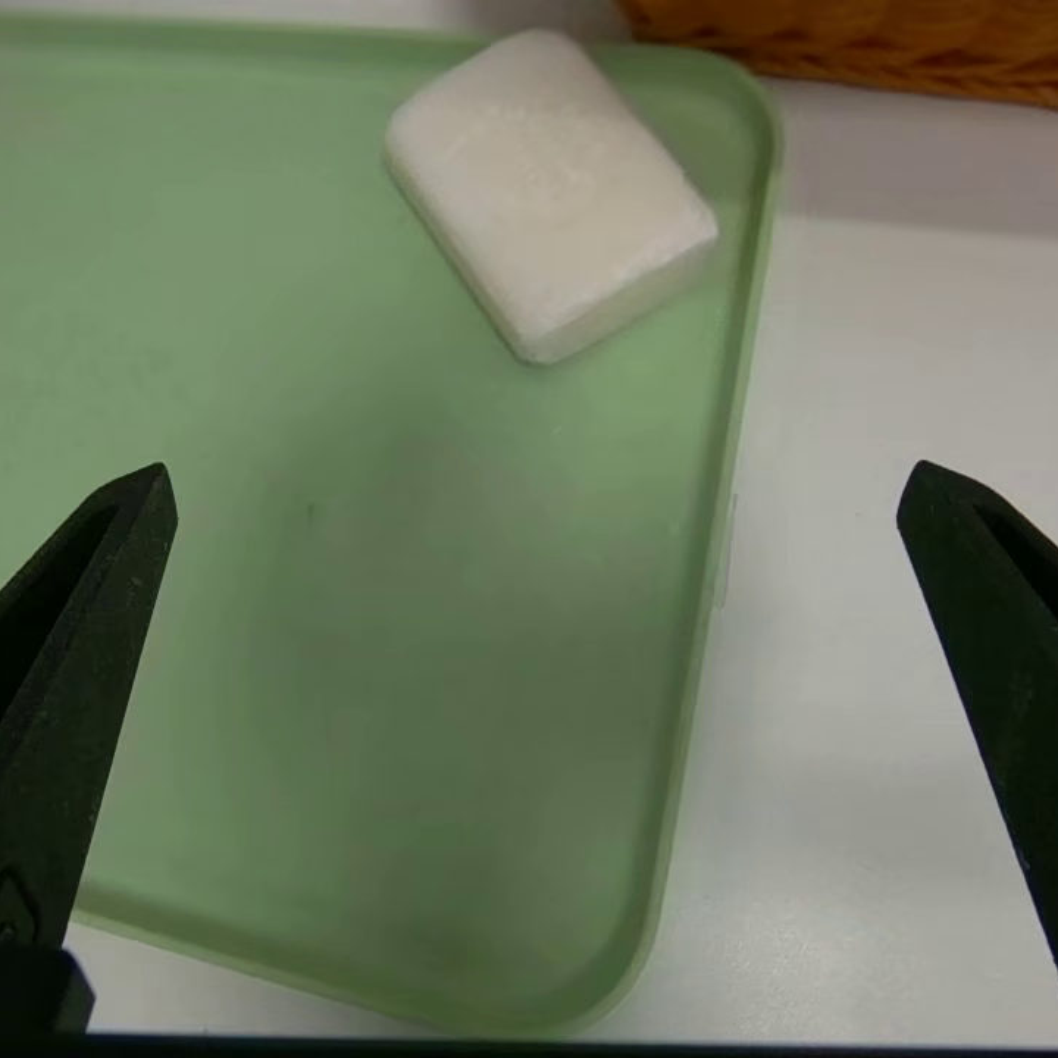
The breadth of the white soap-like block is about 6.1 cm.
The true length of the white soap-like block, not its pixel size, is 8.5 cm.
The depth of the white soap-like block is 24.6 cm.
